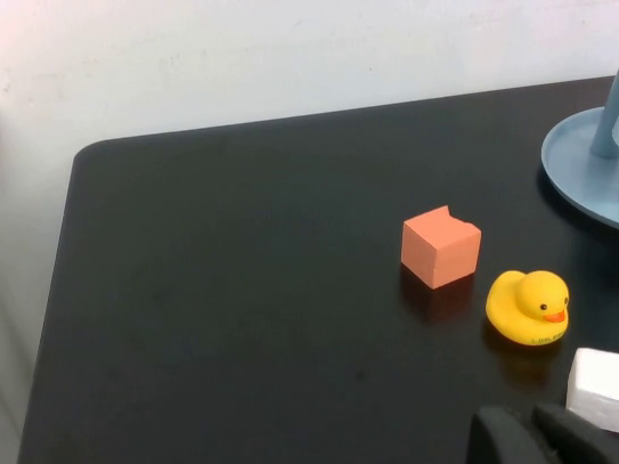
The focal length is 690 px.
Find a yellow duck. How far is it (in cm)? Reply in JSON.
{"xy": [526, 307], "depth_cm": 43.7}
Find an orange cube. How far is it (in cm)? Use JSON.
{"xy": [440, 245], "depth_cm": 47.4}
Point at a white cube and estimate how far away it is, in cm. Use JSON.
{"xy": [592, 398], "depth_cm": 39.1}
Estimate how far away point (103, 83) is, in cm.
68.5
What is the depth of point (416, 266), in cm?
50.2
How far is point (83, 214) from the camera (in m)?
0.601
